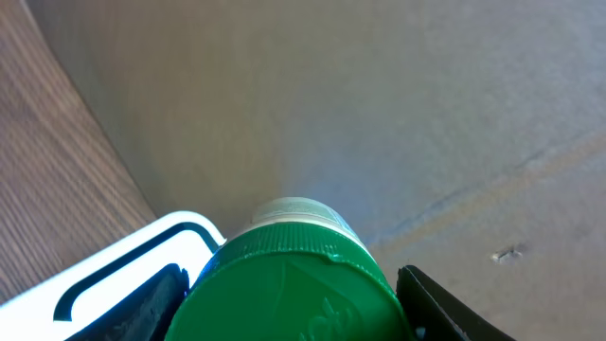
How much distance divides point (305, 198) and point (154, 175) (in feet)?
0.50

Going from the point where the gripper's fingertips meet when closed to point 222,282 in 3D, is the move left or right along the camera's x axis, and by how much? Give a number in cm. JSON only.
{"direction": "left", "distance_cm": 1.7}

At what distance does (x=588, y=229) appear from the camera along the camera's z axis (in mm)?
165

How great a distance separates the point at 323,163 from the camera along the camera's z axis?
0.22 m

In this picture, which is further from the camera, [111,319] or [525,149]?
[525,149]

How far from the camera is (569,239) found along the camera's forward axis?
169mm

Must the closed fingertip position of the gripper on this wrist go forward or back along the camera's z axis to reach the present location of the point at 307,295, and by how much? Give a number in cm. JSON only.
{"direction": "back", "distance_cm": 2.7}

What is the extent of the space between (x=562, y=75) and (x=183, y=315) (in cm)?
20.3

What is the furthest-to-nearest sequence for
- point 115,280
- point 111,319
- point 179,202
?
point 179,202, point 115,280, point 111,319

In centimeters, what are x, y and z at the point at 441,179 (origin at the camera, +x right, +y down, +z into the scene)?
(8.8, 0.6, 19.1)

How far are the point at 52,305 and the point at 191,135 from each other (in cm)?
15.6

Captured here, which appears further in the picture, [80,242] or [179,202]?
[179,202]

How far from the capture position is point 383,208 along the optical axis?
0.21 meters

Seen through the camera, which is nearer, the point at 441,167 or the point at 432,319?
the point at 432,319

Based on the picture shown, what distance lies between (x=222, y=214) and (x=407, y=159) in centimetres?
15.7

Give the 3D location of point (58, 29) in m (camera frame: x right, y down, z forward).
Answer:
(-0.245, -0.141, 0.308)

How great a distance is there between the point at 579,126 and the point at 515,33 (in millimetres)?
59

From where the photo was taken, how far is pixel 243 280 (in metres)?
0.07

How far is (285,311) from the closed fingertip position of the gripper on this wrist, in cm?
2.8

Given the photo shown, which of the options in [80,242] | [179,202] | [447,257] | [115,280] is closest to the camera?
[115,280]

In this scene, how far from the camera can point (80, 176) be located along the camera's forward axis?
0.807ft

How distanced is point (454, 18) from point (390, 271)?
0.16 metres

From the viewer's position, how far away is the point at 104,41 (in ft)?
0.94

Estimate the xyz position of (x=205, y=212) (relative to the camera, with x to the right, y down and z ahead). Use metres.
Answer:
(-0.083, 0.038, 0.271)

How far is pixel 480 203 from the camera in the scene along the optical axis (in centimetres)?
18.4

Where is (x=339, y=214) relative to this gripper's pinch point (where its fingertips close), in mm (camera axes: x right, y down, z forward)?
(28, -2, 126)

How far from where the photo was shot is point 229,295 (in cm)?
6.7
